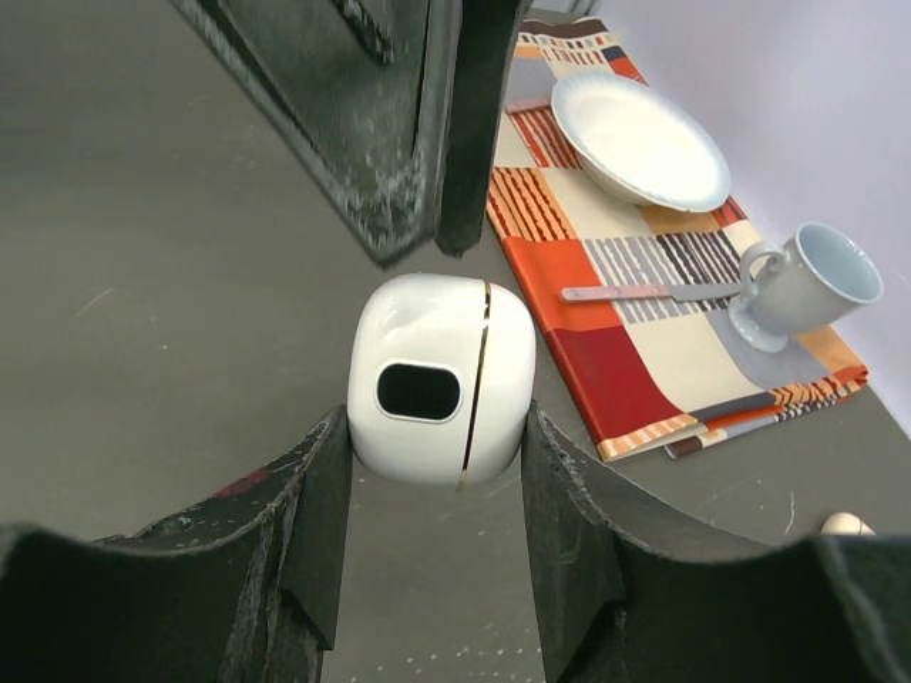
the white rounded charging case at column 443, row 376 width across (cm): 4.2
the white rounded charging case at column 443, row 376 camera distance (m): 0.127
